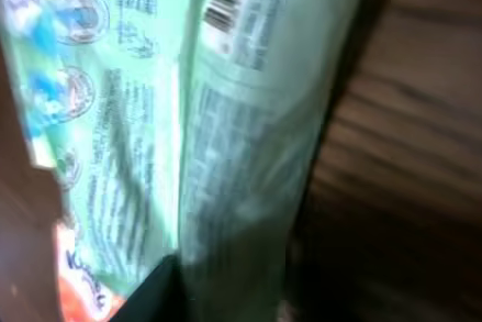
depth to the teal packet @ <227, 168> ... 3.1 inches
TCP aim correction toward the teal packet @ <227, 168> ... 0.2 inches left, then 1.3 inches up
